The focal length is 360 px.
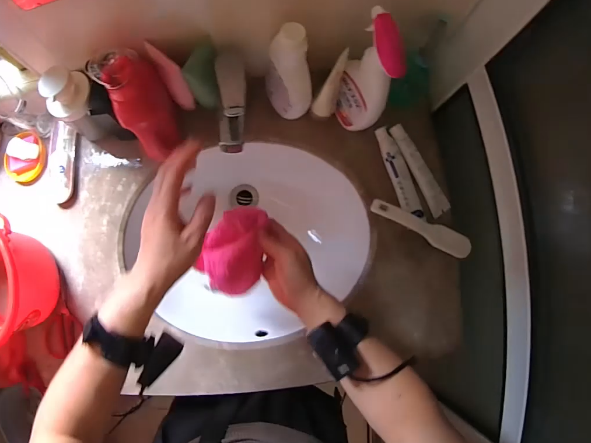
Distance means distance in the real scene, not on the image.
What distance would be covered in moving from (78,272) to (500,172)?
0.713 metres

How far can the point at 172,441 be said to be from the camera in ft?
1.598

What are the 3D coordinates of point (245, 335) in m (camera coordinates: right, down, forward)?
(-0.084, 0.204, 0.613)

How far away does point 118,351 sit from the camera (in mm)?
321

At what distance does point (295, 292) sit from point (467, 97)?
41.8 centimetres

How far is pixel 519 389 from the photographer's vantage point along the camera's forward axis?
0.439 meters

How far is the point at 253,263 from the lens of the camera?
493 mm

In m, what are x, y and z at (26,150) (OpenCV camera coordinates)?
(-0.502, -0.122, 0.526)

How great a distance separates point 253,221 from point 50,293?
37.7 cm

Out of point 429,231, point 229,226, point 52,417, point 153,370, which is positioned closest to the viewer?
point 52,417

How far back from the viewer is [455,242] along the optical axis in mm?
572

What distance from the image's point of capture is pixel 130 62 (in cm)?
37.1

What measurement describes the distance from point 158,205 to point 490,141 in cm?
47.5

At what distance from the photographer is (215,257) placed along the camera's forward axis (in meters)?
0.490

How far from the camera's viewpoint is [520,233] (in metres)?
0.446

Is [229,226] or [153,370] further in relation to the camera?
[229,226]

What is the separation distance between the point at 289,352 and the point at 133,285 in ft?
0.996

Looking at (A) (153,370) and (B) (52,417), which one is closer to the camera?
(B) (52,417)

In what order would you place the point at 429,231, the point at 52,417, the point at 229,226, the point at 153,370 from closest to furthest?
the point at 52,417 → the point at 153,370 → the point at 229,226 → the point at 429,231

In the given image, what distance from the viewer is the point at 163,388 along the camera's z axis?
537 mm

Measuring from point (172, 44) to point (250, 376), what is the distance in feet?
1.719

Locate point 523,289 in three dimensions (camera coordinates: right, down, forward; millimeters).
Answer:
(336, 108, 444)
